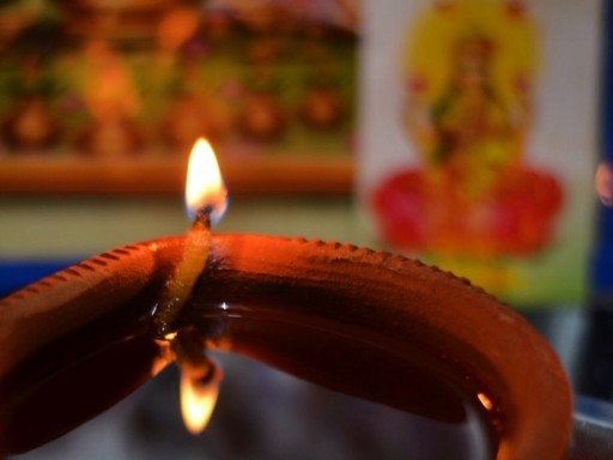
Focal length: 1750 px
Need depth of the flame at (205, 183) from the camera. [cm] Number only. 21.4
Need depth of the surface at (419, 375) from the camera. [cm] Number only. 19.7
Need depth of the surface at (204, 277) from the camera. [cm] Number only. 20.6
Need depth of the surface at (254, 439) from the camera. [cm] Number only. 18.6
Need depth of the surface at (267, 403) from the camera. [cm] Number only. 19.1
